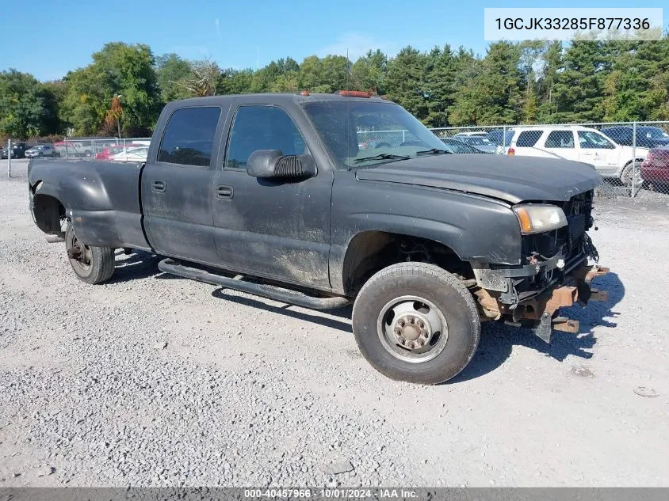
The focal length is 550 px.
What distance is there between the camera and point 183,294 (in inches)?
243

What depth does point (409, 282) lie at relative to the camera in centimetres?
380

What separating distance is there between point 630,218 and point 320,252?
27.1 feet

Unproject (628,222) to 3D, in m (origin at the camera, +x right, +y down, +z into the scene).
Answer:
(5.25, -0.51, 9.88)

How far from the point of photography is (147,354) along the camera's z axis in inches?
180

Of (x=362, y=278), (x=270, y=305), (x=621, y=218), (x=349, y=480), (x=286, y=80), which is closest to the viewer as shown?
(x=349, y=480)

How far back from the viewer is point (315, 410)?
12.0 ft

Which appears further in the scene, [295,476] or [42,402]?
[42,402]

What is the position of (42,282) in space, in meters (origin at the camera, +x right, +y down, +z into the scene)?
(-3.59, 0.39, 6.79)

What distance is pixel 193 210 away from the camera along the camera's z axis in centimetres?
500

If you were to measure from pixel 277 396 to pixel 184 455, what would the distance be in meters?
0.82

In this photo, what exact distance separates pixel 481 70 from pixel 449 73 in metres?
3.71

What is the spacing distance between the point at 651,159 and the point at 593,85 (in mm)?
37170

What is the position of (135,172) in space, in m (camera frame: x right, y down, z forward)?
(-1.99, -0.77, 5.51)

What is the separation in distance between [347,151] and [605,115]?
4515 centimetres

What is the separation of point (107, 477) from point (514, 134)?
48.9 ft

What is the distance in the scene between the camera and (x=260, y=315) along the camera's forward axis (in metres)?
5.43

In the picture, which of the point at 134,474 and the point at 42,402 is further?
the point at 42,402

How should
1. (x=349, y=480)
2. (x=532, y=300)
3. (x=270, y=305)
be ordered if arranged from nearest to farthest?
(x=349, y=480) < (x=532, y=300) < (x=270, y=305)

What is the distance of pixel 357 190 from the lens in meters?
3.94

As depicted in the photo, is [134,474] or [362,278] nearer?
[134,474]

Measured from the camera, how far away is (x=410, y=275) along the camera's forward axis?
380 centimetres

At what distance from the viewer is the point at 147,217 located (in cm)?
547
